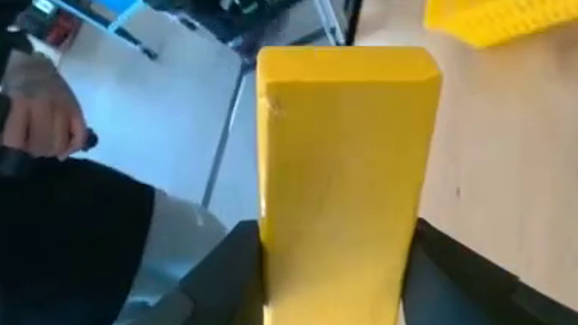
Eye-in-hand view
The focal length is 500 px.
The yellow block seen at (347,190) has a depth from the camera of 8.9cm.
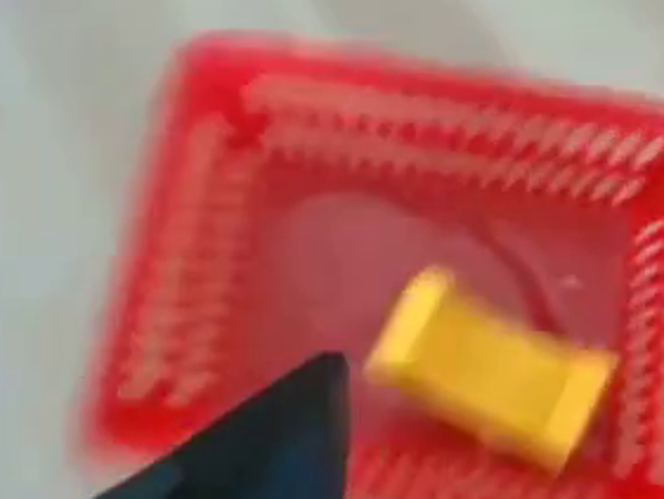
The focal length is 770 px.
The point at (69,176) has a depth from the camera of 26.7cm.
